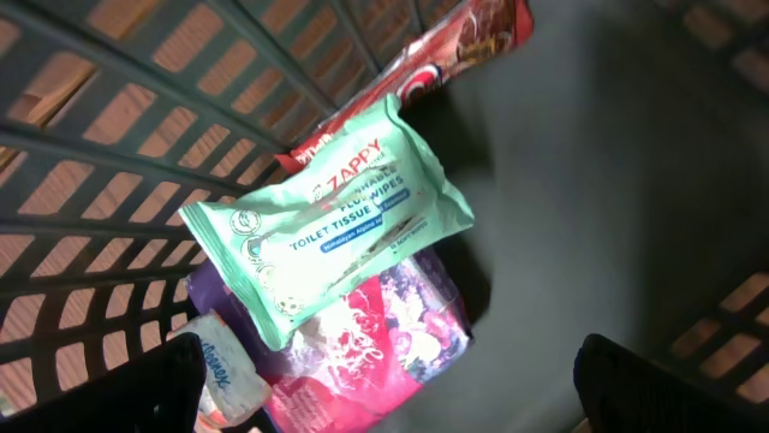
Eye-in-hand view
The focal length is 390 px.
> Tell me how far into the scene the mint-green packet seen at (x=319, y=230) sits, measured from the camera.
Maybe 18.7 centimeters.
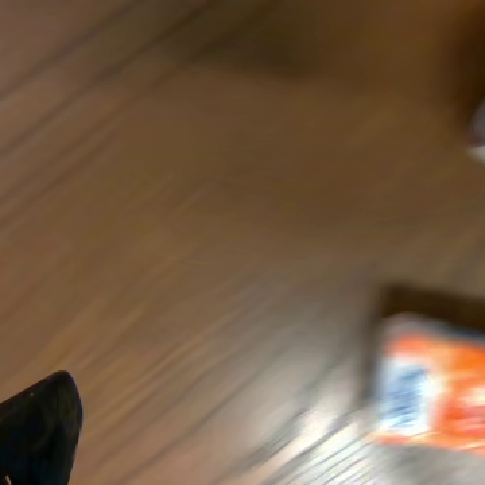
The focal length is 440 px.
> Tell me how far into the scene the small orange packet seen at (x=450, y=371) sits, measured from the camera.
Maybe 18.8 centimeters.
